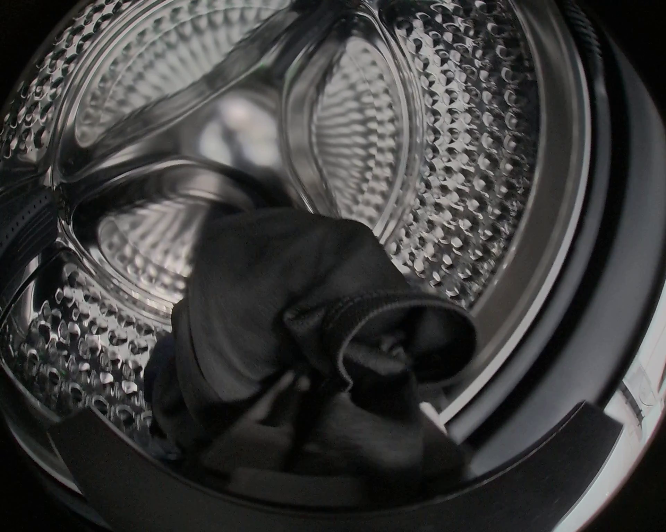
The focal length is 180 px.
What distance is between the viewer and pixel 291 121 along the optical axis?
5.77 inches

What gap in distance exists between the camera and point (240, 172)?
0.163 metres

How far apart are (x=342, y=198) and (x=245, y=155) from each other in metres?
0.133

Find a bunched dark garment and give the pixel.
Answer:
(291, 311)

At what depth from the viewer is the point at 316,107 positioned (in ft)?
0.494

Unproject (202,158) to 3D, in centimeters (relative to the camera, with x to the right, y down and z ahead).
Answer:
(-13.1, -10.8, 13.9)

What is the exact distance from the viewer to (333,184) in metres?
0.219

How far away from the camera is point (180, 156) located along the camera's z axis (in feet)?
0.416

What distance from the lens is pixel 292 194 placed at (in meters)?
0.197

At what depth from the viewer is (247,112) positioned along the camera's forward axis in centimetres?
12.7

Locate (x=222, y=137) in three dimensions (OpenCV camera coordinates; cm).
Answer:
(-10.8, -12.5, 13.5)

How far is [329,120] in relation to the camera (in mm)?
168
